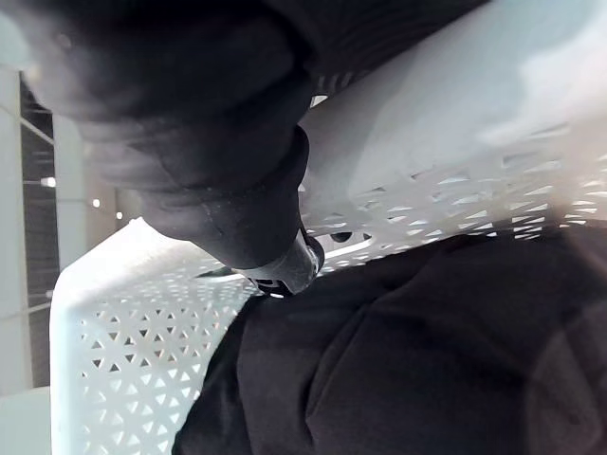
Measured from the camera, pixel x=554, y=274 sits behind pixel x=420, y=167 by 0.038 m.
Looking through the camera, pixel x=429, y=134 is about 0.066 m away.
Along the camera's viewing axis, pixel x=325, y=83 is 0.073 m out.
Between pixel x=421, y=145 and pixel x=305, y=255, the object deeper in the scene is pixel x=305, y=255.
The estimated depth of pixel x=498, y=415 from the camera is 0.088 m.
